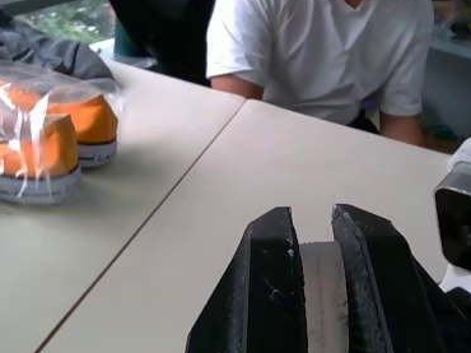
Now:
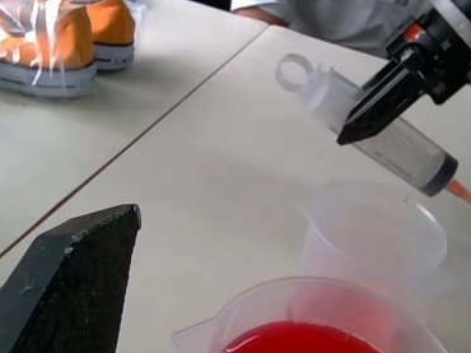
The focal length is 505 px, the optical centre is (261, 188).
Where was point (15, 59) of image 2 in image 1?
[0, 170]
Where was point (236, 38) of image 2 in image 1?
[215, 118]
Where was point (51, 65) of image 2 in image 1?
[37, 176]
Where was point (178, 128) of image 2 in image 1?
[165, 229]
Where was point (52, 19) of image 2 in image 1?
[37, 130]
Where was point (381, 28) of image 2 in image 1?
[353, 87]
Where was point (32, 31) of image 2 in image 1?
[16, 139]
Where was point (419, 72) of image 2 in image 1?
moved
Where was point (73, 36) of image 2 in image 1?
[57, 144]
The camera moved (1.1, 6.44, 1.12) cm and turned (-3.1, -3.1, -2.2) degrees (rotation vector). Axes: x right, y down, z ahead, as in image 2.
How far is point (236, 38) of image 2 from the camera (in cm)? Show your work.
Same point in image 1: (215, 118)
Lens distortion: small
Without the rotation = (215, 118) rotated by (3.1, 3.1, 2.2) degrees = (245, 89)
Shift in y = 89 - 38 = 51 px
Pixels from centre = 89 - 188 = -99 px
Depth = (focal length · move down - pixels from centre · move ahead) / shift = (505 · 6.44 - (-99) · 1.12) / 51 = (3252.2 - (-110.88)) / 51 = 3363.08 / 51 = 65.9 cm
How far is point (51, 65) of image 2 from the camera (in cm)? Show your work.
Same point in image 1: (37, 176)
Lens distortion: small
Without the rotation = (37, 176) rotated by (3.1, 3.1, 2.2) degrees = (69, 141)
Shift in y = 141 - 65 = 76 px
Pixels from centre = 141 - 188 = -47 px
Depth = (focal length · move down - pixels from centre · move ahead) / shift = (505 · 6.44 - (-47) · 1.12) / 76 = (3252.2 - (-52.64)) / 76 = 3304.84 / 76 = 43.5 cm
